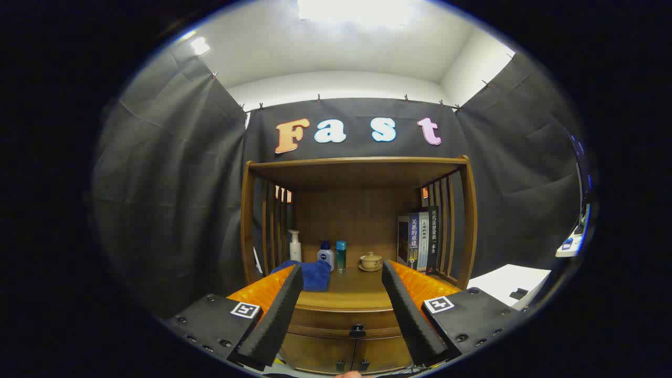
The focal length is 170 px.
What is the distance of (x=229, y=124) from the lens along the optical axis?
91.5cm

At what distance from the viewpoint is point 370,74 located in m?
1.722

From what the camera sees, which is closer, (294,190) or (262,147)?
(294,190)

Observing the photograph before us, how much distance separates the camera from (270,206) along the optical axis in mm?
495

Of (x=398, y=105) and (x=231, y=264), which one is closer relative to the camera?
(x=231, y=264)

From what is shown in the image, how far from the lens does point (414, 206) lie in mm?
649

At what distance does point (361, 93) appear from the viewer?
5.303 feet

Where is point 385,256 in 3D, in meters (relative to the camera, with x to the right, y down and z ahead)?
(0.184, 0.310, 0.626)

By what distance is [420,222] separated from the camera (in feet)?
1.546

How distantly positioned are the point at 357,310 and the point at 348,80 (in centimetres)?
235.9

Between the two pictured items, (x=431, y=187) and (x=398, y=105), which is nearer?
(x=431, y=187)

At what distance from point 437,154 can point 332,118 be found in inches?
33.65

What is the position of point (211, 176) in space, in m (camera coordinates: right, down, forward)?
(-0.752, -0.098, 0.770)

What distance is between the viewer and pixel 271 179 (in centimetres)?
48.5

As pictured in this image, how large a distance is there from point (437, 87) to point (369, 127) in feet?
5.816

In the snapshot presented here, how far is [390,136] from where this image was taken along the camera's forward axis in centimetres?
113.4

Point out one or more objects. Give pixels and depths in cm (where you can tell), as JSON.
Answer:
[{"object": "small white-and-blue bottle", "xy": [325, 256], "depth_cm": 58.9}, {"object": "white table", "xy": [511, 286]}, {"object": "lidded tea cup", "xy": [371, 261], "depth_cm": 56.3}, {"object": "white pump bottle", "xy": [295, 245], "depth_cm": 59.4}, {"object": "blue cloth", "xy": [310, 274], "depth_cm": 41.8}, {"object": "shut drawer", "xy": [347, 322]}]

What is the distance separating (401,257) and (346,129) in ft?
3.351
